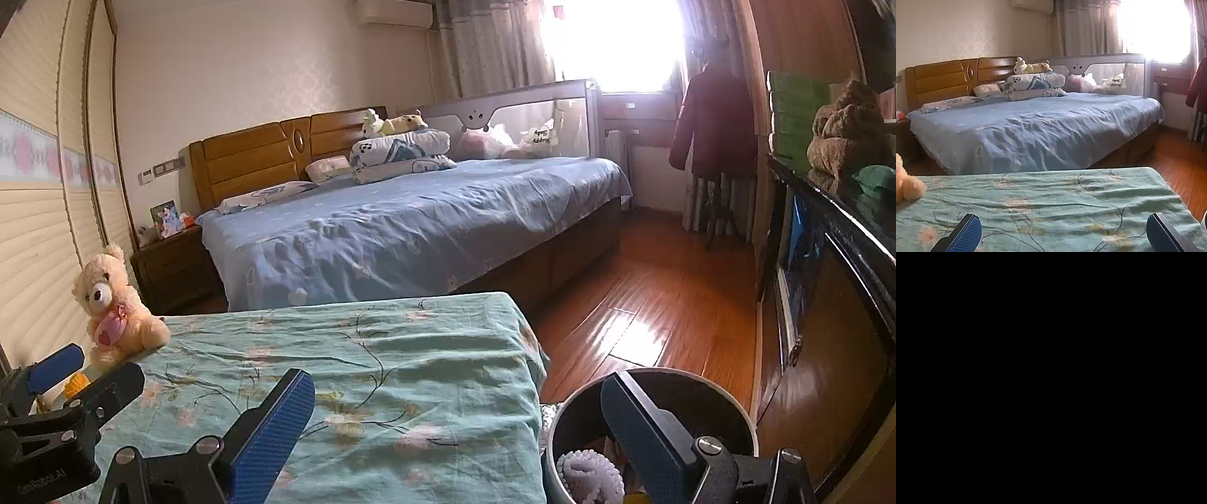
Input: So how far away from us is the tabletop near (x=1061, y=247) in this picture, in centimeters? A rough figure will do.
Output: 26cm.
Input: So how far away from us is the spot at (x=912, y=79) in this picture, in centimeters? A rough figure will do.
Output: 187cm.
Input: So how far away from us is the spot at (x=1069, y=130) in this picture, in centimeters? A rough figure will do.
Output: 79cm.
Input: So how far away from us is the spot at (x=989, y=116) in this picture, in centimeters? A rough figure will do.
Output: 99cm.
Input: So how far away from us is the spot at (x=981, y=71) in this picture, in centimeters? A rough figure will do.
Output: 253cm.
